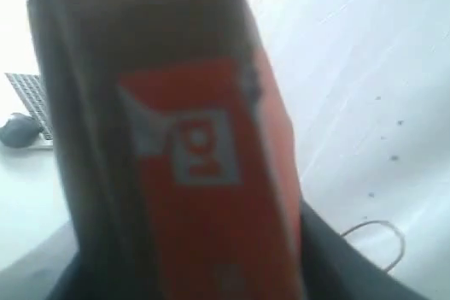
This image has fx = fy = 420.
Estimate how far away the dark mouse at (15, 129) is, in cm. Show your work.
True size ≈ 7.1 cm
Edges: (7, 121), (32, 144)
Size in pixels = √((32 − 7)² + (144 − 121)²) = 34 px
Distance = focal length × true size / size in pixels = 420 × 7.1 / 34 = 87.7 cm
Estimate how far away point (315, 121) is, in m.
0.833
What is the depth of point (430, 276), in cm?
70.5
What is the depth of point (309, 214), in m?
0.102
